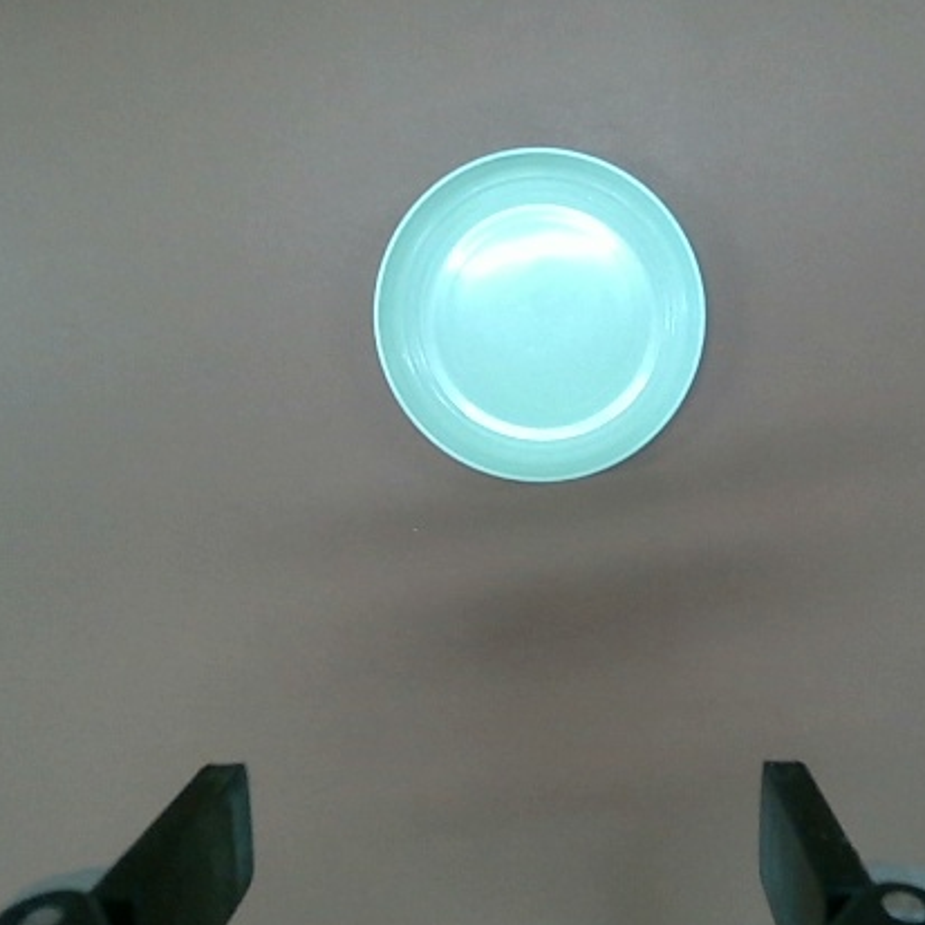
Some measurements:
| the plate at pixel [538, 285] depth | 53 centimeters |
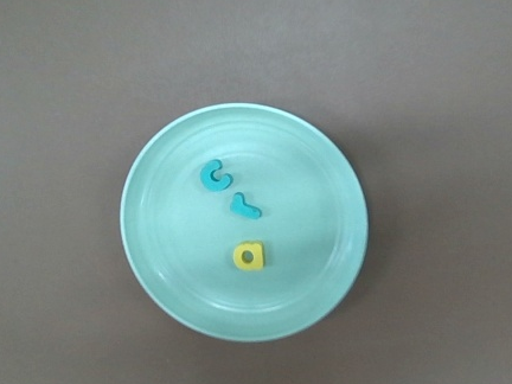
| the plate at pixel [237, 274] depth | 39 centimeters |
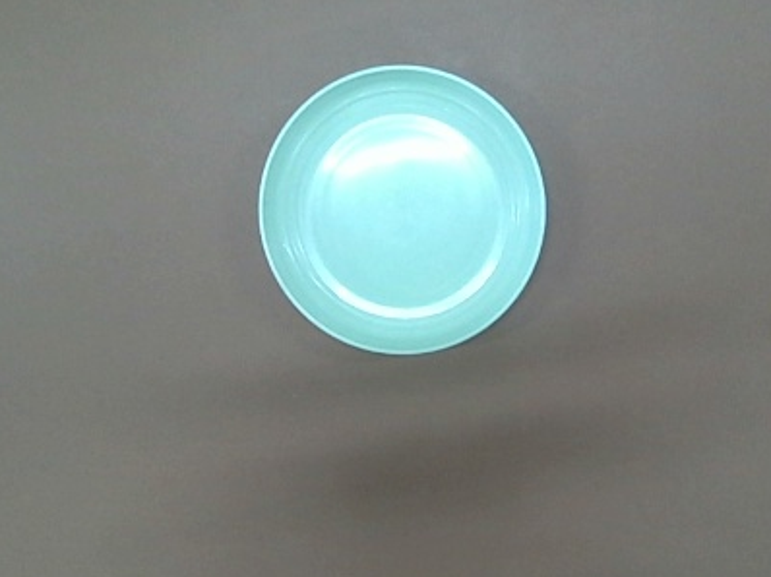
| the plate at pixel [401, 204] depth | 53 centimeters |
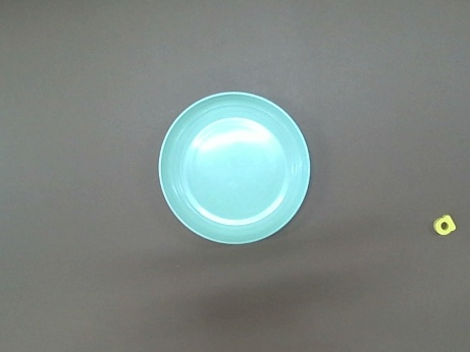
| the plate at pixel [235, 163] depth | 53 centimeters |
